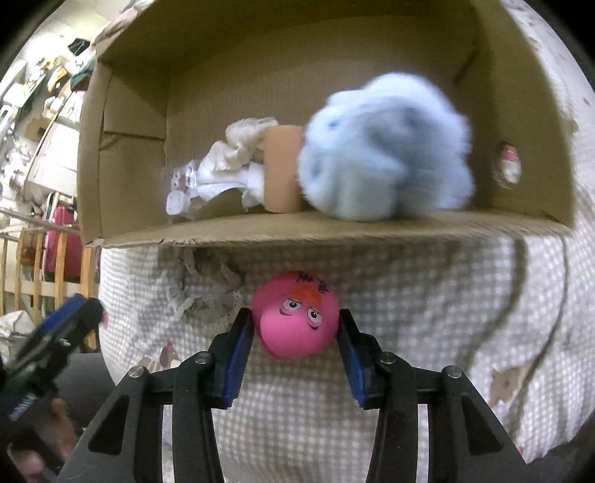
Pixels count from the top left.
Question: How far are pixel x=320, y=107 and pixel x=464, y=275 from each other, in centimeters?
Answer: ~15 cm

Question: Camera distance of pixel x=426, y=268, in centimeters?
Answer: ~11 cm

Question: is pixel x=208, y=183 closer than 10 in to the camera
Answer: Yes

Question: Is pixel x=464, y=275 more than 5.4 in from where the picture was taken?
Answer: No

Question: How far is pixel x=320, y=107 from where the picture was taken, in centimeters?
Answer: ~14 cm

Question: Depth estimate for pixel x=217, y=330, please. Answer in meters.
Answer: ~0.15 m

